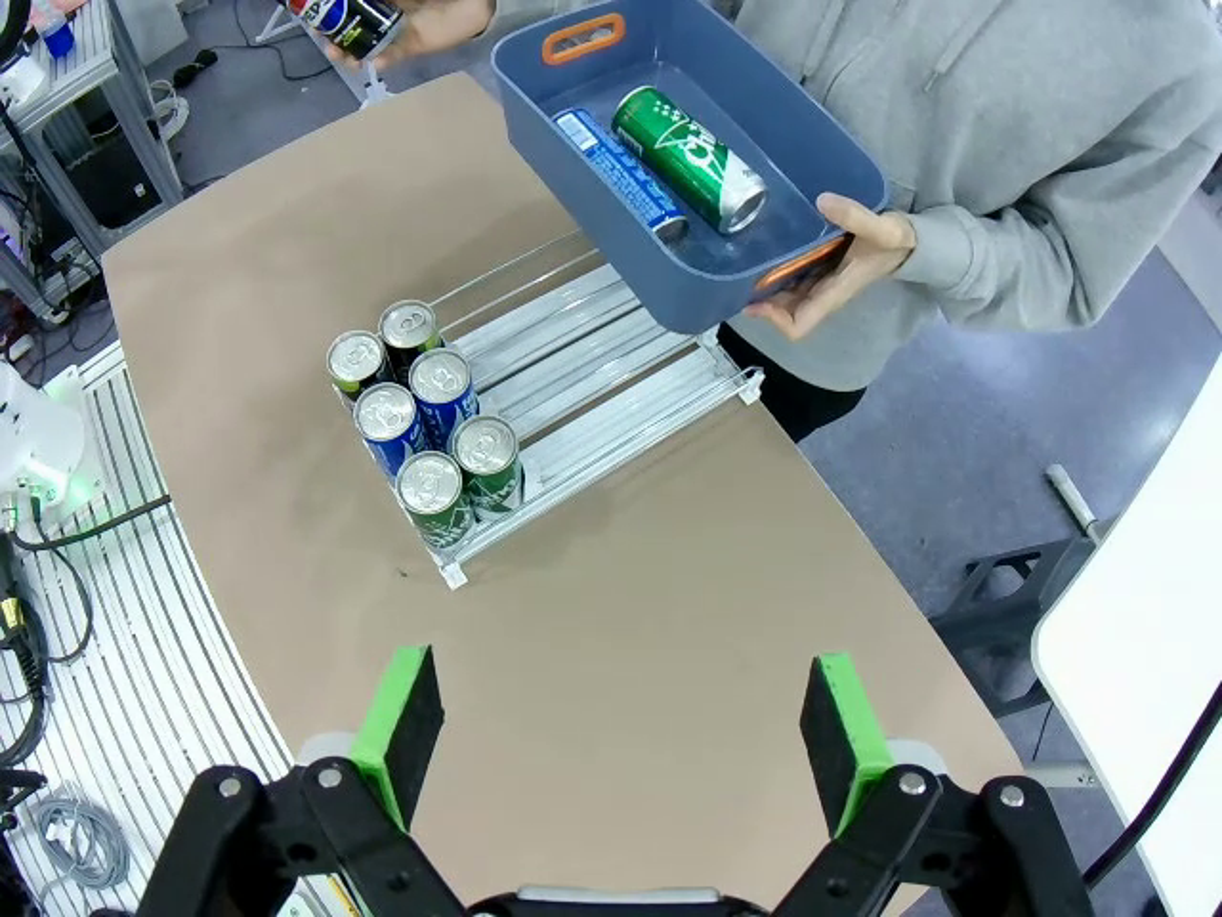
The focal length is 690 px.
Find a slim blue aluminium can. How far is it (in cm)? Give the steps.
Location: (440, 381)
Opposite edges: (418, 406), (474, 392)
Span in pixels = √((474 - 418)² + (406 - 392)²) = 58 px
Real span ≈ 4.7 cm
Distance from the camera = focal length × real span / span in pixels = 690 × 4.7 / 58 = 55.9 cm
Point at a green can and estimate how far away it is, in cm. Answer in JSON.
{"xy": [701, 170], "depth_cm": 46.4}
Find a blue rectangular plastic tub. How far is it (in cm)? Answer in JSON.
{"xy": [583, 58], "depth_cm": 50.5}
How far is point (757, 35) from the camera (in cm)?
53.0
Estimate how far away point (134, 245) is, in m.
0.738
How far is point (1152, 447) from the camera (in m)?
1.860
